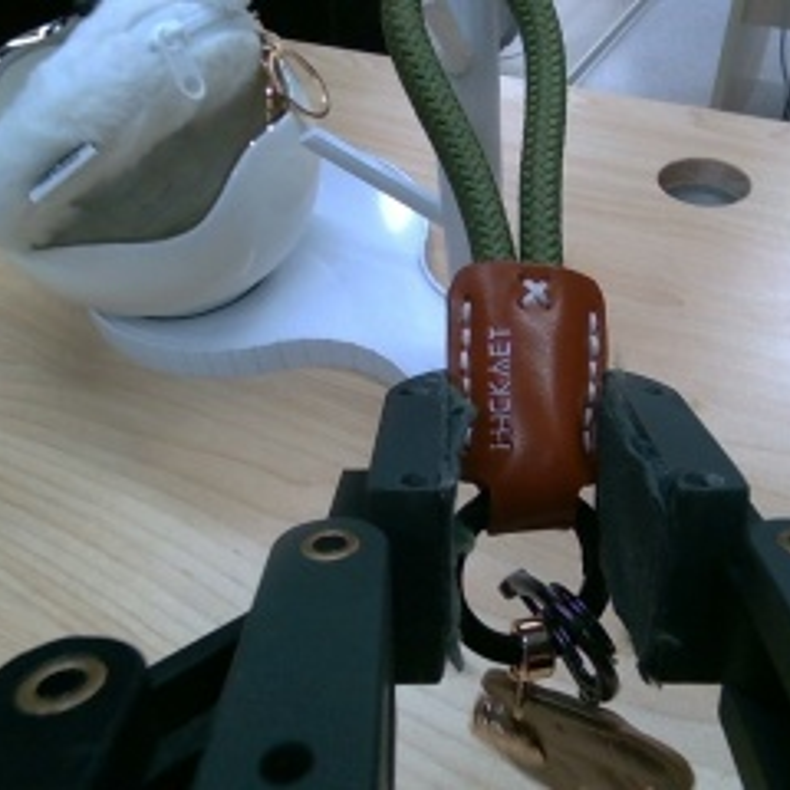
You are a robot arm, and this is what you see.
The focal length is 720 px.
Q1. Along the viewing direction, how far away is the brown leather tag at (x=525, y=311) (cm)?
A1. That's 9.5cm.

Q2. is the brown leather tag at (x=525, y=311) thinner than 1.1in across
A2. yes

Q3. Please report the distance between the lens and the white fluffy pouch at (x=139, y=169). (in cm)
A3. Approximately 22.8cm.

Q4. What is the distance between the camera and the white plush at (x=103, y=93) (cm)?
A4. The white plush at (x=103, y=93) sits about 20.9cm away.

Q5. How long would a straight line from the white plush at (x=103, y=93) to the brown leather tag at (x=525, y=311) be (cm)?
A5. Best guess: 17.9cm.

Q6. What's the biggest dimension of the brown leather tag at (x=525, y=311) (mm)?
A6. I'd put the brown leather tag at (x=525, y=311) at 35mm.

